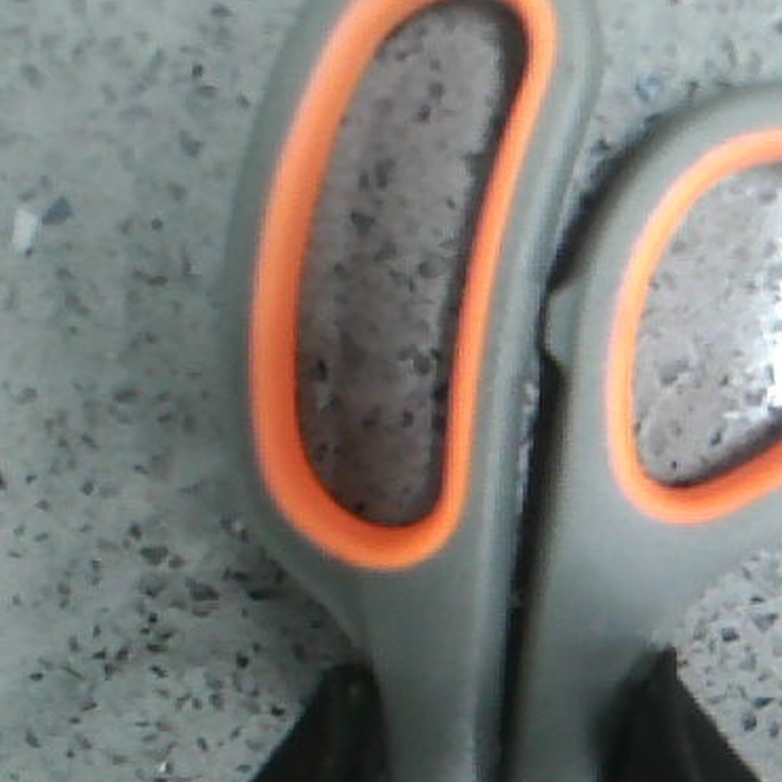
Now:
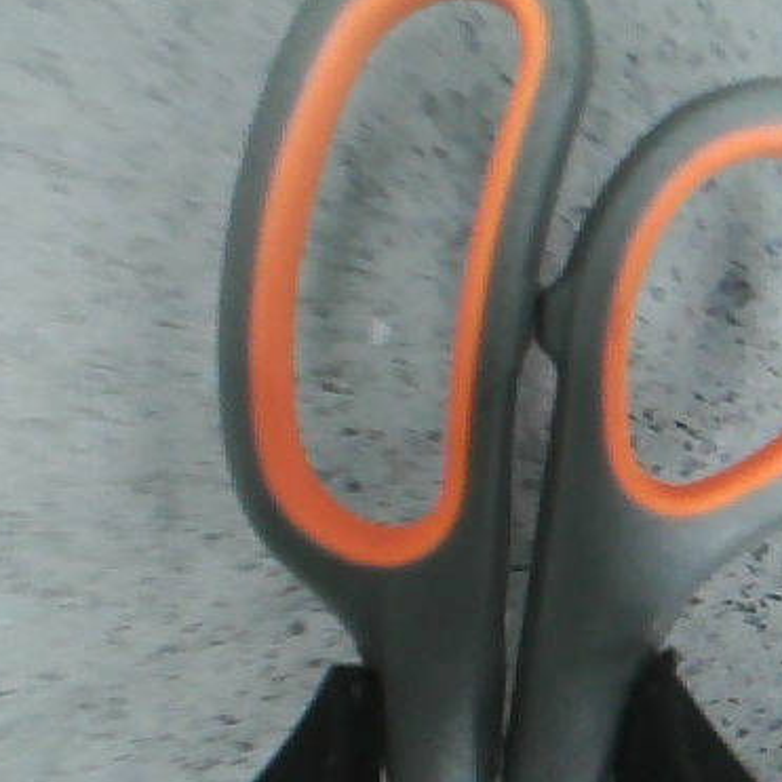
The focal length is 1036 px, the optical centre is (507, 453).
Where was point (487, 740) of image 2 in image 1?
moved
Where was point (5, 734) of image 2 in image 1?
out of view
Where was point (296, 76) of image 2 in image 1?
moved
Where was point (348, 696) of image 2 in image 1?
on the gripper
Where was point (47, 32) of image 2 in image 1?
out of view
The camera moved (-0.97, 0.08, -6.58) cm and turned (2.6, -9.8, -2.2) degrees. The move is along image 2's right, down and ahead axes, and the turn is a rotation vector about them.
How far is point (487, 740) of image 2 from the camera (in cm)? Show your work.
Match in image 1: it moved, so can't triangulate
Estimated depth: about 12.1 cm
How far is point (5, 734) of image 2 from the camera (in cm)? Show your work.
Match in image 1: out of view, so can't triangulate
Estimated depth: about 22.6 cm
